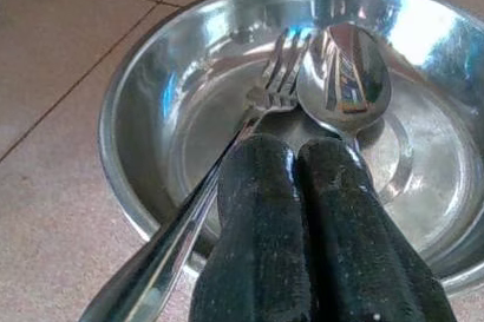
Estimate depth: the steel bowl near [468, 155]. [cm] Digits only.
Answer:
19
How wide does the hand have to open to take the spoon near [345, 80] in cm? Digits only.
Answer:
4
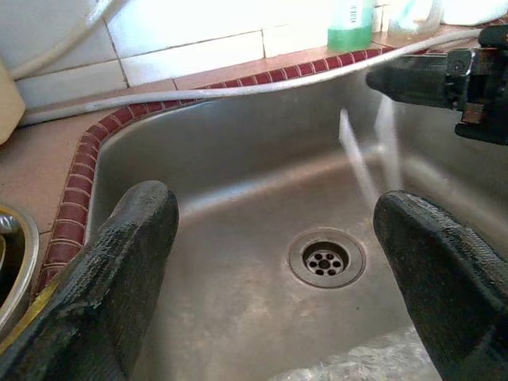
Estimate depth: the drain near [327, 258]. [cm] Digits only.
Answer:
37
How wide does the hand have to open to take the drain near [327, 258] in cm? Digits only.
Answer:
8
